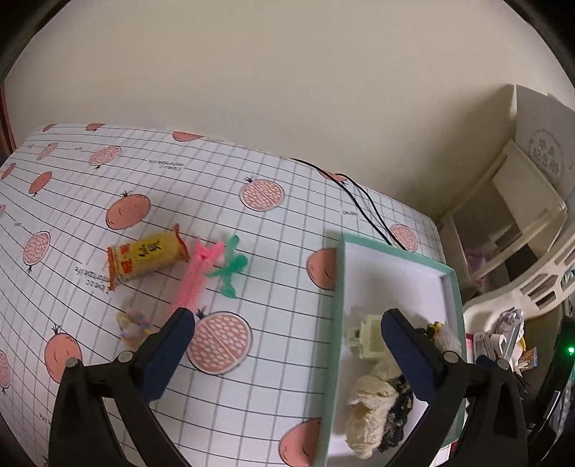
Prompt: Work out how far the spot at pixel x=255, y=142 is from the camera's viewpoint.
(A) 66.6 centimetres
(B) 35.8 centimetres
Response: (B) 35.8 centimetres

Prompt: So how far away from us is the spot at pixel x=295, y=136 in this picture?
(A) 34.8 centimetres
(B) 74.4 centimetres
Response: (A) 34.8 centimetres

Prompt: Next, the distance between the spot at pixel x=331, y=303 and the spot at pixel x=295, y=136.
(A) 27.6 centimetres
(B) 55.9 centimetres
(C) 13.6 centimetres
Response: (A) 27.6 centimetres

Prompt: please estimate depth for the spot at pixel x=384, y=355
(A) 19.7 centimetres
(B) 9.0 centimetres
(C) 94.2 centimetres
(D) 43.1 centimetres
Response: (A) 19.7 centimetres

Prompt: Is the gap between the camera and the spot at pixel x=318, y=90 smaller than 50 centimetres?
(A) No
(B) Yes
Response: (B) Yes

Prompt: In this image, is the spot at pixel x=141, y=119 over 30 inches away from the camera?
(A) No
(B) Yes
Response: (A) No

